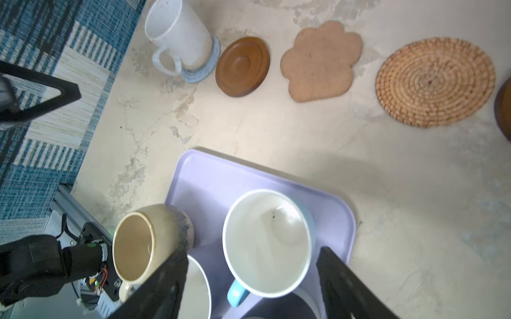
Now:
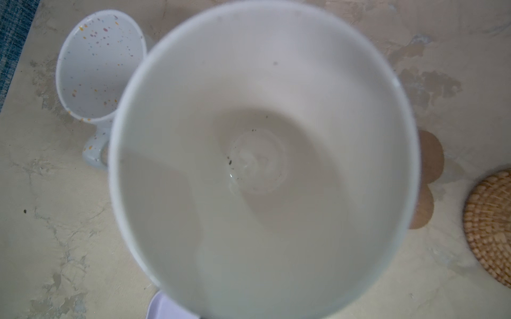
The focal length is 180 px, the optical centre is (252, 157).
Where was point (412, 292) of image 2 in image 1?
[337, 139]
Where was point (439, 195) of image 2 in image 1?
[360, 72]
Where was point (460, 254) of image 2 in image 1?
[373, 108]
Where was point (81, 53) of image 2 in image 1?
[156, 16]
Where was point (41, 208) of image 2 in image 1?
[129, 124]
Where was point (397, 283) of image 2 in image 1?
[327, 134]
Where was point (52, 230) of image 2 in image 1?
[132, 135]
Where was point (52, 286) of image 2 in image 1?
[129, 165]
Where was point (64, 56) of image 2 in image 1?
[149, 16]
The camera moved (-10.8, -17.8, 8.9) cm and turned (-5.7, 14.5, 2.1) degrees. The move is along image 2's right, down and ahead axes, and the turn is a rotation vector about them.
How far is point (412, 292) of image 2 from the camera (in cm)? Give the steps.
In image 1: (337, 139)
Lens distortion: small, but non-square pixels can throw off triangulation
Depth ~ 17.8 cm
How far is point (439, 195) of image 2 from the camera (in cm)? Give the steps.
In image 1: (360, 72)
Lens distortion: small, but non-square pixels can throw off triangulation
Depth ~ 18.1 cm
